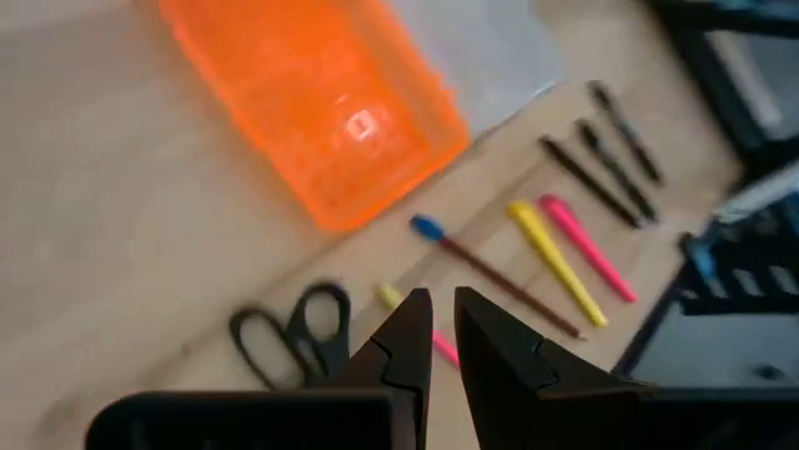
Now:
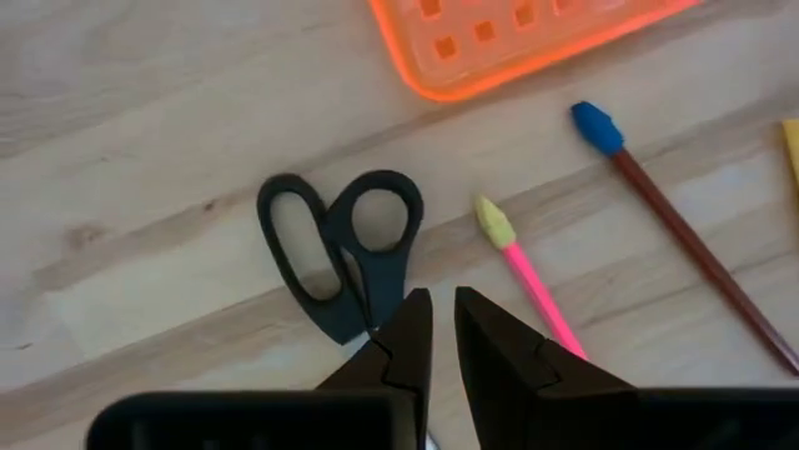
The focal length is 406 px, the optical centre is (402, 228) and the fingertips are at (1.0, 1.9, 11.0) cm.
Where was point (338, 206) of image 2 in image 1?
[294, 314]
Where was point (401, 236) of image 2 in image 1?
[340, 323]
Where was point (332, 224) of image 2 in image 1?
[293, 328]
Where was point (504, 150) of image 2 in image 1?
[384, 252]
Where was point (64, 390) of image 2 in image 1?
out of view
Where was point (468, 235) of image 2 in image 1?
[379, 312]
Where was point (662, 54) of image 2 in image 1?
[444, 183]
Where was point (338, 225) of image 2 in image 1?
[297, 327]
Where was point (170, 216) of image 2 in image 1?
[154, 364]
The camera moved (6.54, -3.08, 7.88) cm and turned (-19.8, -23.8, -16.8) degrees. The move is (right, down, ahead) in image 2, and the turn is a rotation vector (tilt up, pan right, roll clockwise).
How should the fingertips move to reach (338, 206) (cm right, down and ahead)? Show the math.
In image 1: (294, 314)
Lens distortion: small
Corrected for the turn = (294, 314) rotated by (19.8, 23.8, 16.8) degrees = (466, 163)
Disparity in x = 466 − 338 = 128 px
Pixels from centre = 466 − 402 = 64 px
Depth = (focal length × move right − pixels from centre × move ahead) / disparity = (406 × 6.54 − 64 × 7.88) / 128 = (2655.24 − 504.32) / 128 = 2150.92 / 128 = 16.8 cm
Right of the camera = (x − centre x) × depth / focal length = (338 − 402) × 16.8 / 406 = -2.6 cm
Down from the camera = (y − centre y) × depth / focal length = (206 − 228) × 16.8 / 406 = -0.9 cm
Offset = (right, down, depth) − fingertips = (-2.6, -0.9, 16.8) − (1.0, 1.9, 11.0) = (-3.6, -2.8, 5.8) cm
Is that point where the fingertips would close? no
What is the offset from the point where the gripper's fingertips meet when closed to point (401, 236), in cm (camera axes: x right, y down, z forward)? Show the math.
In image 1: (340, 323)
Lens distortion: small
Corrected for the turn = (340, 323) rotated by (19.8, 23.8, 16.8) degrees = (506, 185)
Disparity in x = 506 − 401 = 105 px
Pixels from centre = 506 − 402 = 104 px
Depth = (focal length × move right − pixels from centre × move ahead) / disparity = (406 × 6.54 − 104 × 7.88) / 105 = (2655.24 − 819.52) / 105 = 1835.72 / 105 = 17.5 cm
Right of the camera = (x − centre x) × depth / focal length = (401 − 402) × 17.5 / 406 = 0.0 cm
Down from the camera = (y − centre y) × depth / focal length = (236 − 228) × 17.5 / 406 = 0.3 cm
Offset = (right, down, depth) − fingertips = (0.0, 0.3, 17.5) − (1.0, 1.9, 11.0) = (-1.0, -1.6, 6.5) cm
Is that point where the fingertips would close? no
